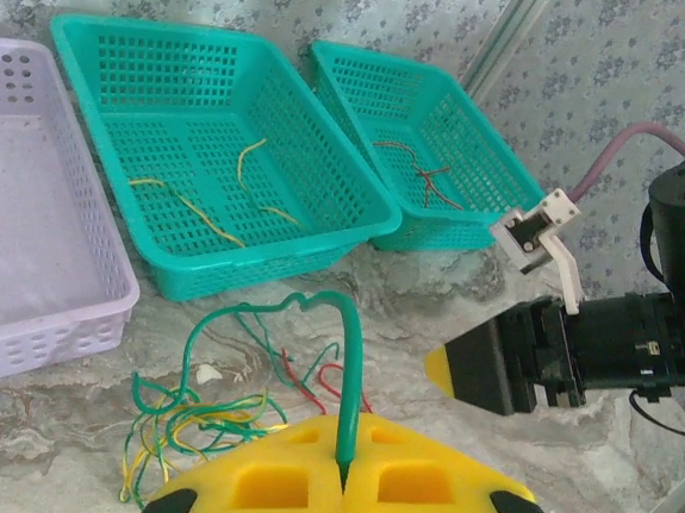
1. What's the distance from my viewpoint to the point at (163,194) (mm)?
512 millimetres.
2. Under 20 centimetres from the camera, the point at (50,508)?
No.
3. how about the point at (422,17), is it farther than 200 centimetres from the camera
No.
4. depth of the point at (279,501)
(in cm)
7.1 centimetres.
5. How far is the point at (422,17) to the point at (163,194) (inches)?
19.7 inches.
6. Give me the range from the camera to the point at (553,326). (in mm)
266 millimetres.
